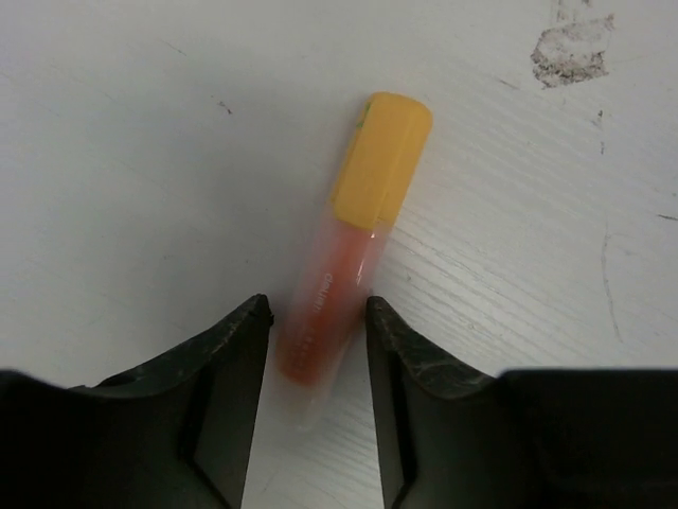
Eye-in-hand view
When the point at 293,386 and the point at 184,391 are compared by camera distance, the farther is the point at 293,386.
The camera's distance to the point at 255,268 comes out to 147 mm.
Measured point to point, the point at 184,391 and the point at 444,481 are 45 mm apart.
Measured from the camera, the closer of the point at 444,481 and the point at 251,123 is the point at 444,481.
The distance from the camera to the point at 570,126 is 144 mm.
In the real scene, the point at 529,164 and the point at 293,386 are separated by 114 mm, point to point.
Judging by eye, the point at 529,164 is 145 mm from the camera.
